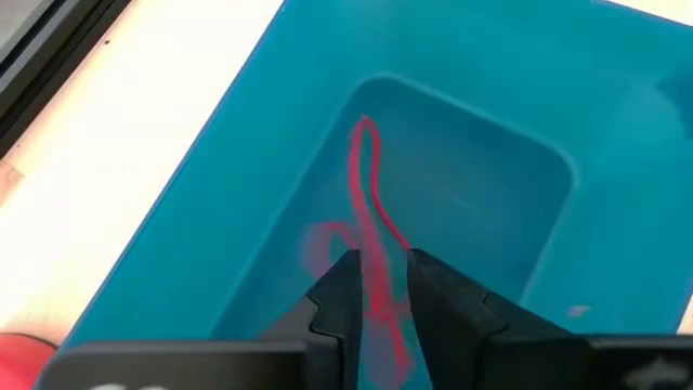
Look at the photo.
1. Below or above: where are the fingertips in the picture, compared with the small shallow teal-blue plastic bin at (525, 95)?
below
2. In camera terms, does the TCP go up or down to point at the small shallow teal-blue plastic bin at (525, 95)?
up
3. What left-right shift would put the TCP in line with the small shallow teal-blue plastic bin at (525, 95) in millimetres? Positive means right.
58
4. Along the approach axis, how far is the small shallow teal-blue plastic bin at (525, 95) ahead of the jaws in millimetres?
45
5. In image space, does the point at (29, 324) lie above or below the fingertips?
below
